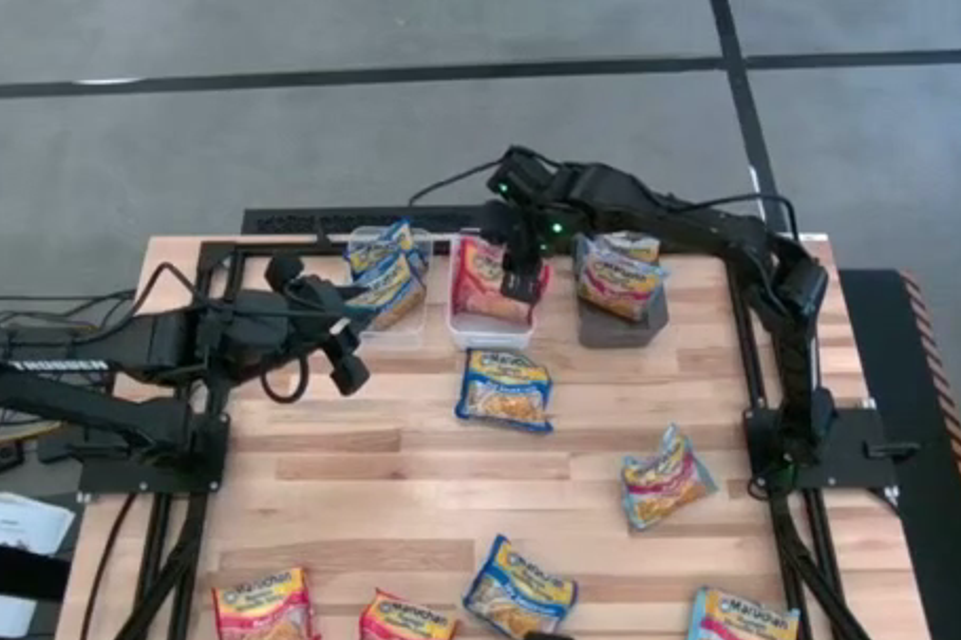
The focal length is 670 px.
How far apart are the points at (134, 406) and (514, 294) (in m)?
0.523
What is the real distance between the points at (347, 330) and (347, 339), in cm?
1.0
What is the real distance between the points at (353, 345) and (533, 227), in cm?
28.9
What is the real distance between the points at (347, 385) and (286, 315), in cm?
13.4
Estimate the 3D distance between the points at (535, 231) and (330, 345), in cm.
30.8
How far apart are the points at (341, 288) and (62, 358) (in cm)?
30.1
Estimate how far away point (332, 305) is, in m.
0.727
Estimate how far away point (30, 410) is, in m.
0.783
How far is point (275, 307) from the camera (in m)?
0.671
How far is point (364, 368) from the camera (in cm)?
77.3
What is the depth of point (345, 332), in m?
0.790
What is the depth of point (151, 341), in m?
0.683
